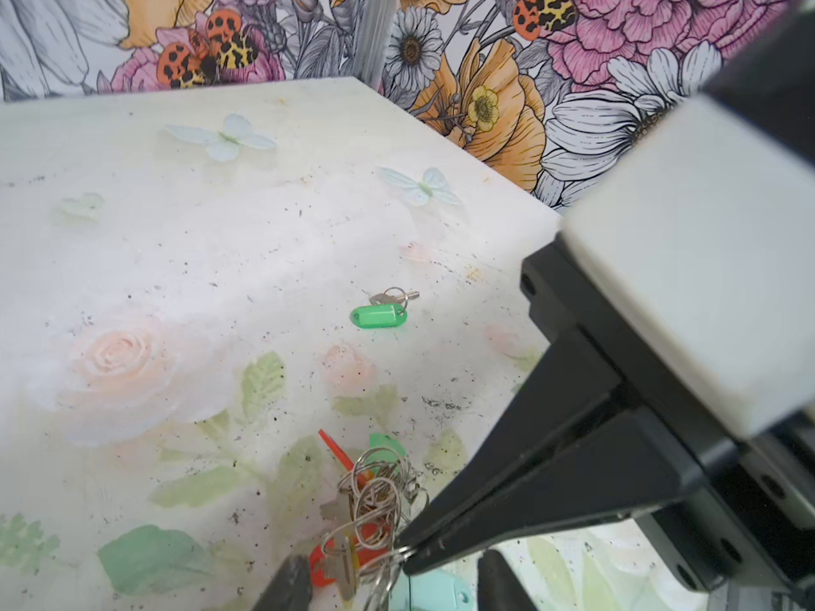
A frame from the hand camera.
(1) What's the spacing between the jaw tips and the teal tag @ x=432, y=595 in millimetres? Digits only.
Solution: 172
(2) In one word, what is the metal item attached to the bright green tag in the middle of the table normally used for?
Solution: Unlocking
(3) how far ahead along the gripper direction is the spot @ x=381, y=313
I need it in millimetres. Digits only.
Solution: 278
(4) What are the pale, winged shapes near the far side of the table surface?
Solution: Printed butterflies
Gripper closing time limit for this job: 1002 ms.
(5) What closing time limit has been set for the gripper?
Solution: The gripper's closing time limit is set to 1002 ms.
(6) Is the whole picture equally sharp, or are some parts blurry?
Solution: Some parts are blurry, especially the white and black gripper parts closest to the camera.
